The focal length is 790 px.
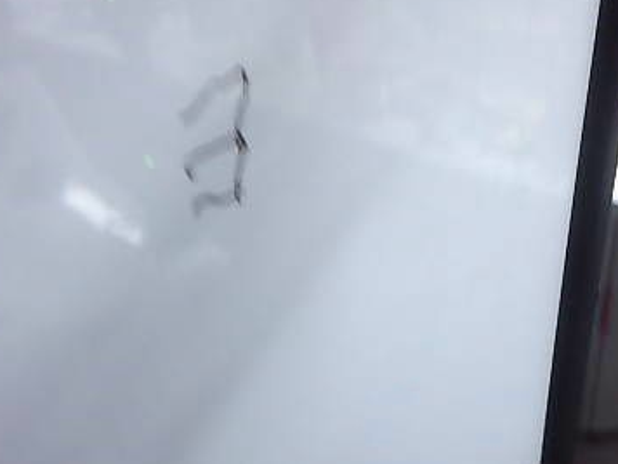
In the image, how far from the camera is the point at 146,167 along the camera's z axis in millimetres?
395

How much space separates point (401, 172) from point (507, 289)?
177mm

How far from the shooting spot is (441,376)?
1.983 feet

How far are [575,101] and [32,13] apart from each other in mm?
412

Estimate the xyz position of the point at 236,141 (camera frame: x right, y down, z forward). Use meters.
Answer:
(-0.037, -0.047, 0.422)

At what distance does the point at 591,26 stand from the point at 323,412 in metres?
0.35

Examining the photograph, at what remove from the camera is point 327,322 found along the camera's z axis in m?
0.51

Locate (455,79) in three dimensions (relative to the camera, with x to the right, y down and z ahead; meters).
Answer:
(0.095, -0.099, 0.509)

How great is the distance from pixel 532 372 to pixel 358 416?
214mm

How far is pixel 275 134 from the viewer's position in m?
0.44

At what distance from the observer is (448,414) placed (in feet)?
2.06

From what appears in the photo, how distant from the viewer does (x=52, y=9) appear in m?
0.35

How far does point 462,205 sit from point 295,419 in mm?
189

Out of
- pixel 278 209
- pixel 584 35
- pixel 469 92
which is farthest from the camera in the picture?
pixel 584 35

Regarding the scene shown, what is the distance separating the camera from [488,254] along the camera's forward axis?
0.59m

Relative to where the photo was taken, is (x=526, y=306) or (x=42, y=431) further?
(x=526, y=306)

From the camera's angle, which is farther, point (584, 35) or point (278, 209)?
point (584, 35)

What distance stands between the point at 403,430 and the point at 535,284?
16.9 cm

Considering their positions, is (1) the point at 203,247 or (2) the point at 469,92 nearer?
(1) the point at 203,247

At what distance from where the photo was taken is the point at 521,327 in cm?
65.7

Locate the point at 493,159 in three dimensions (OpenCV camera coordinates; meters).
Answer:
(0.133, -0.053, 0.561)

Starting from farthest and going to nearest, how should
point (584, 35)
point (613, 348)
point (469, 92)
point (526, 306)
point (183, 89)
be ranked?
point (613, 348) > point (526, 306) > point (584, 35) > point (469, 92) > point (183, 89)

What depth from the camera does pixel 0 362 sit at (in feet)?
1.25
